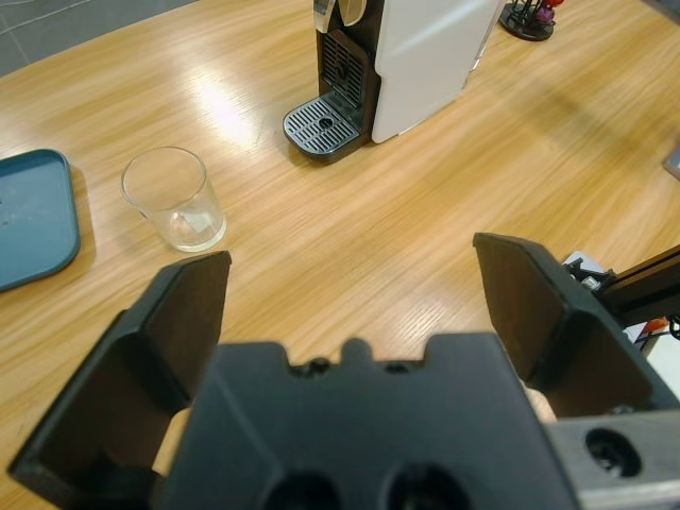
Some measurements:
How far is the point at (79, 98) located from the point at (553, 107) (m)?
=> About 0.693 m apart.
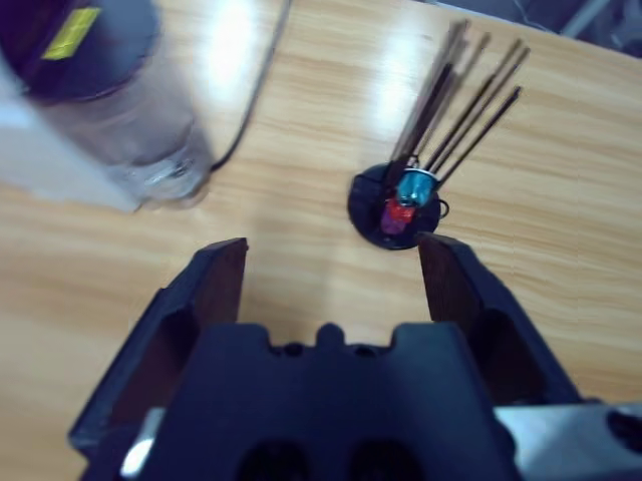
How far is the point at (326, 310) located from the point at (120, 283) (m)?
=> About 0.217 m apart.
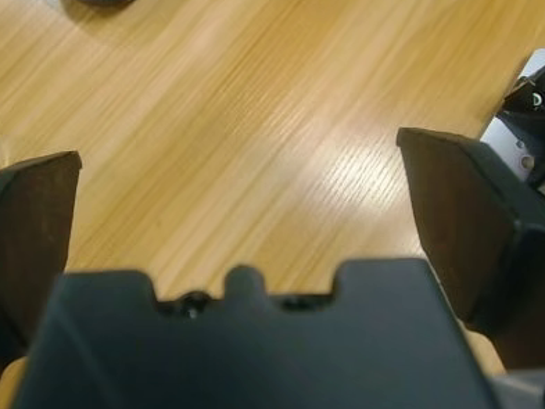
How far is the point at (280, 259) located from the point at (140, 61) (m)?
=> About 0.188 m apart.
